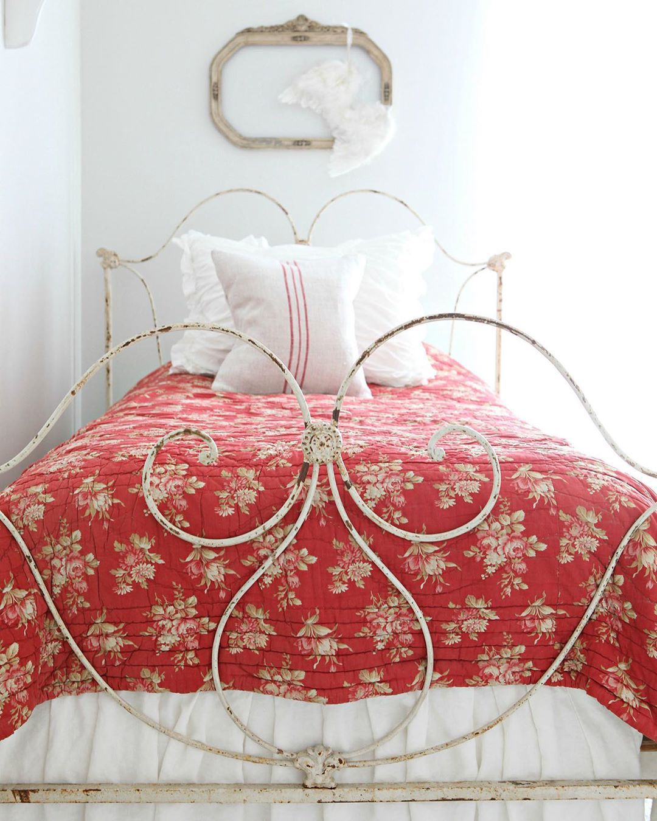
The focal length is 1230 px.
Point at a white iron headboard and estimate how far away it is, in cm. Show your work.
Location: (129, 264)
Edges: (103, 270), (510, 257)
Size in the image = √((510 − 103)² + (270 − 257)²) = 407 px
Real size ≈ 136.5 cm
Depth = focal length × real size / size in the image = 1230 × 136.5 / 407 = 412.5 cm
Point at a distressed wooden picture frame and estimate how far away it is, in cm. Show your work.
Location: (286, 39)
Edges: (210, 104), (371, 40)
Size in the image = √((371 − 210)² + (104 − 40)²) = 173 px
Real size ≈ 59.4 cm
Depth = focal length × real size / size in the image = 1230 × 59.4 / 173 = 422.3 cm
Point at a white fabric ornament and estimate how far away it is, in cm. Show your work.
Location: (343, 113)
Edges: (311, 68), (373, 156)
Size in the image = √((373 − 311)² + (156 − 68)²) = 108 px
Real size ≈ 37.1 cm
Depth = focal length × real size / size in the image = 1230 × 37.1 / 108 = 422.5 cm
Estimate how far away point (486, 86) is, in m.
4.294
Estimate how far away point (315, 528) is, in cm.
248.9
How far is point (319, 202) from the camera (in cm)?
432.1
